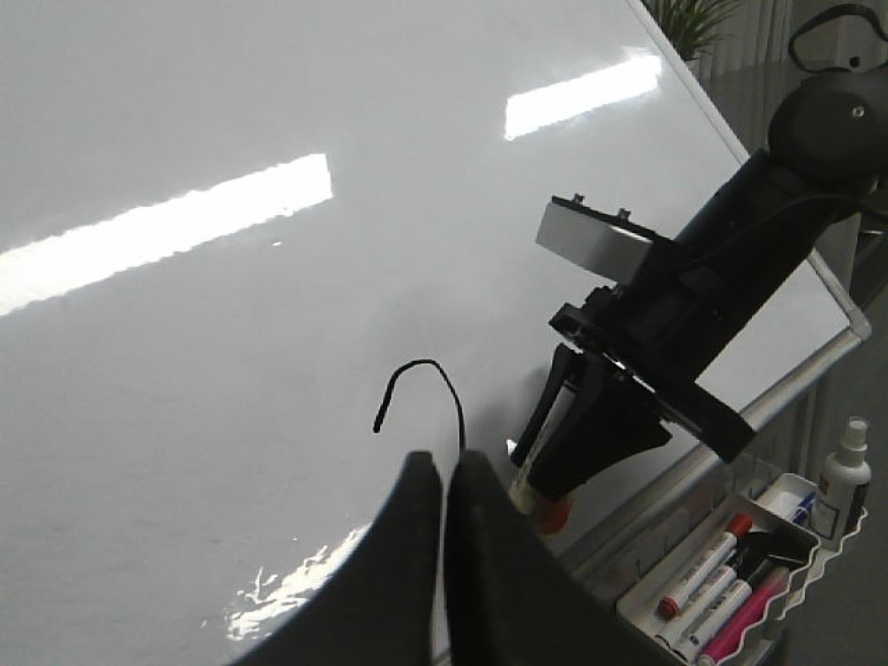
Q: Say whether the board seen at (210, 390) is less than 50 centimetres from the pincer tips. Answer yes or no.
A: yes
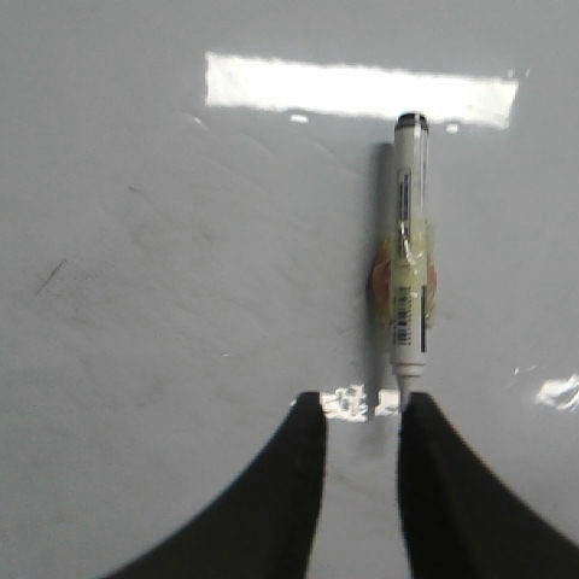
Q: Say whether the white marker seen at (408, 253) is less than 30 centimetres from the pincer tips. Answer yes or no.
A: yes
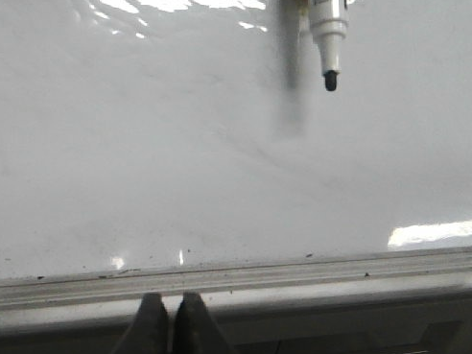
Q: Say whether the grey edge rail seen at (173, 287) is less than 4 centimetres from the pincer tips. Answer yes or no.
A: no
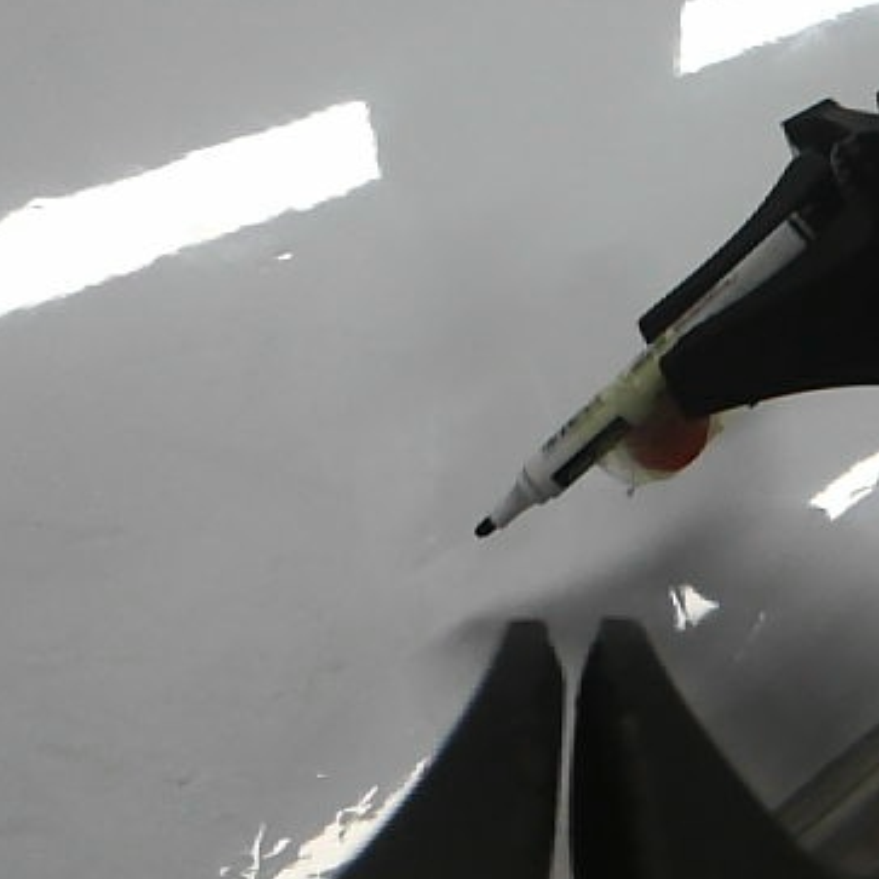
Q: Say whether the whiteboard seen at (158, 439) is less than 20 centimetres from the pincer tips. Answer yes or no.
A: no
